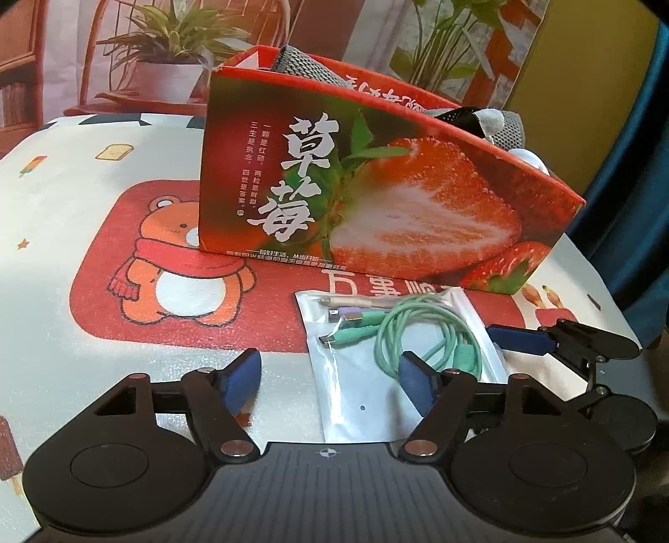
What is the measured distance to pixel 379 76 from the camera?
32.0 centimetres

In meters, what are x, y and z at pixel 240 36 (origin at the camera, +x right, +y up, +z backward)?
(-0.165, 0.451, -0.427)

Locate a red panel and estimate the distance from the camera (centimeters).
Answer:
(259,330), 18.4 centimeters

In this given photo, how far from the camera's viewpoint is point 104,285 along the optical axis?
16.6cm

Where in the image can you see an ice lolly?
(32, 165)

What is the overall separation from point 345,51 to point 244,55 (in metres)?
0.389

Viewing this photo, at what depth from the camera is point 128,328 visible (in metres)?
0.154

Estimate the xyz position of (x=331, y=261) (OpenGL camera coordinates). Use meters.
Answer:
(0.001, 0.014, -0.231)

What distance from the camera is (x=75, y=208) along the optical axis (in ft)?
0.663

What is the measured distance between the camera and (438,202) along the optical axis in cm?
19.9

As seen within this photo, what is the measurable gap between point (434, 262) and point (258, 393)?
0.167 metres

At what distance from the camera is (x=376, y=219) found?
0.206 m

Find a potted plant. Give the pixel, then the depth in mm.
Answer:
[167, 50], 410 mm

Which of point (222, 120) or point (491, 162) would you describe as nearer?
point (222, 120)

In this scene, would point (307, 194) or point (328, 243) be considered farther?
point (328, 243)

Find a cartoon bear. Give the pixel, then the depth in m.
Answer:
(184, 267), 0.199 m

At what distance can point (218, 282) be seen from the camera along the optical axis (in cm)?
19.9

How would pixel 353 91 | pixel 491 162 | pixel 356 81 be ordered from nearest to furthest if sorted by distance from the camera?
pixel 353 91 < pixel 491 162 < pixel 356 81

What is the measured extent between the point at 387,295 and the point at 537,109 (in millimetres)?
691

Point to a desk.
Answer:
(54,293)

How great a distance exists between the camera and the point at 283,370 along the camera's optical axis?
16.9cm

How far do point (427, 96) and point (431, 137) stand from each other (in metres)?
0.243
